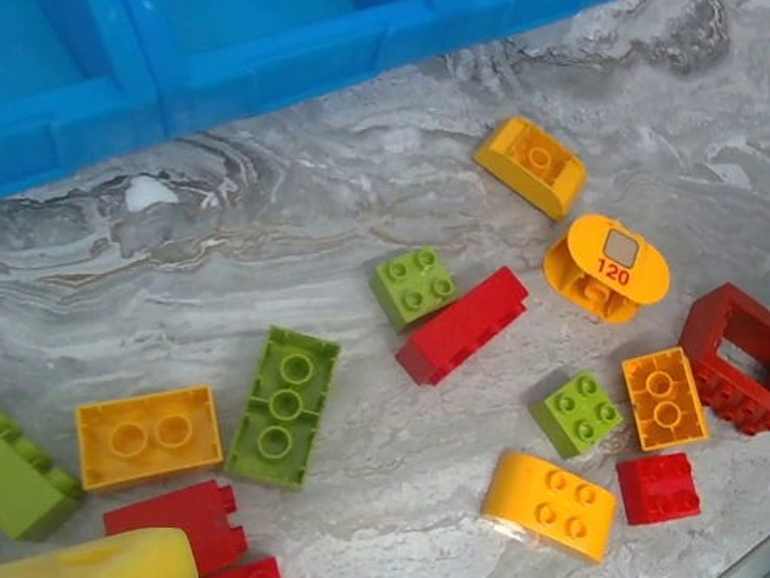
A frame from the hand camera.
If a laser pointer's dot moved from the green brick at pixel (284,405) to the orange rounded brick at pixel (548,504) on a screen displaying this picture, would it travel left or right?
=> Right.
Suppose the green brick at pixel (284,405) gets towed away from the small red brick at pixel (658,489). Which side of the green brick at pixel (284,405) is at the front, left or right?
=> Left.
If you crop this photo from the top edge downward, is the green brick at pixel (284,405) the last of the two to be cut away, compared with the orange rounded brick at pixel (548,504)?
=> No.
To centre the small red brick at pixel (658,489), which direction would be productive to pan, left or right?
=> Right.
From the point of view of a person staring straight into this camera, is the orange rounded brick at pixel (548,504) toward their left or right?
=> Left.
